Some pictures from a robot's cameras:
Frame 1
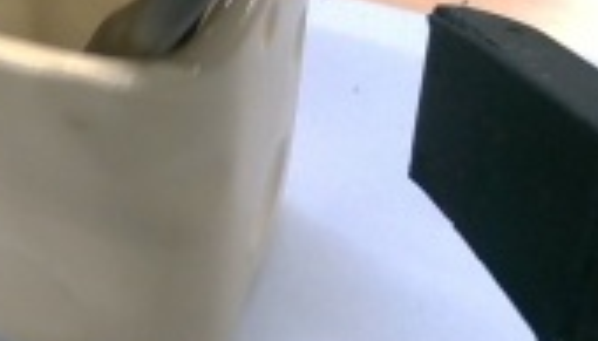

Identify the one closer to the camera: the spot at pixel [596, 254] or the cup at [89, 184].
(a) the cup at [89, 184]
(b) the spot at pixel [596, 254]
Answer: b
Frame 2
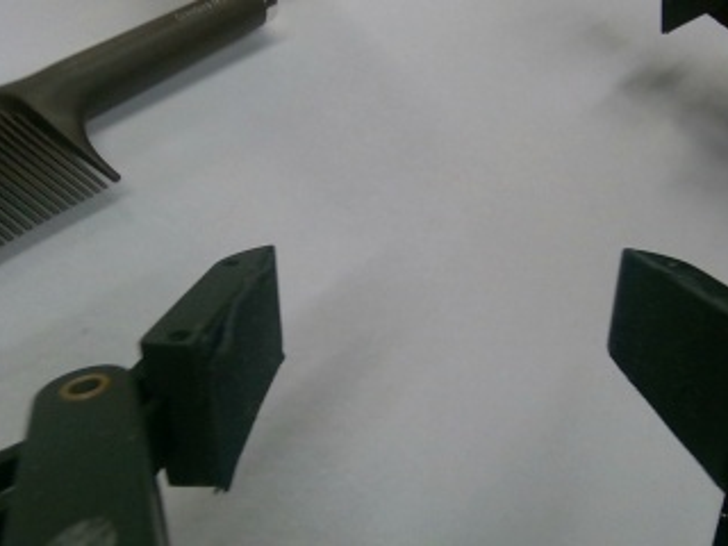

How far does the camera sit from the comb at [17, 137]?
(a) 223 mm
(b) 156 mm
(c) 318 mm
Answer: b
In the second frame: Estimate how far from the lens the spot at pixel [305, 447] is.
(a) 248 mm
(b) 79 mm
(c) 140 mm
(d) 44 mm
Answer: c
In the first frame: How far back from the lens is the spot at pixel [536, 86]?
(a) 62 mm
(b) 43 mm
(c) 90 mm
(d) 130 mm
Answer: c
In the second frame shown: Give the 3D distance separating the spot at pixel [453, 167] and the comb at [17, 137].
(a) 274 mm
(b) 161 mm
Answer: b
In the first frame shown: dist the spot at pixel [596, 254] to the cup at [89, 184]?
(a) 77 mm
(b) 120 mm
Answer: a
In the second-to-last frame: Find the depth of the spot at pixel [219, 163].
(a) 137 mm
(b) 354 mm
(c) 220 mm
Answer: a
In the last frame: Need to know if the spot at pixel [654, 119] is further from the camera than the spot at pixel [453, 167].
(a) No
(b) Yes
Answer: b
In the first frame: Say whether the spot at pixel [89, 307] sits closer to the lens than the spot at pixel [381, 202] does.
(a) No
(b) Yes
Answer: b
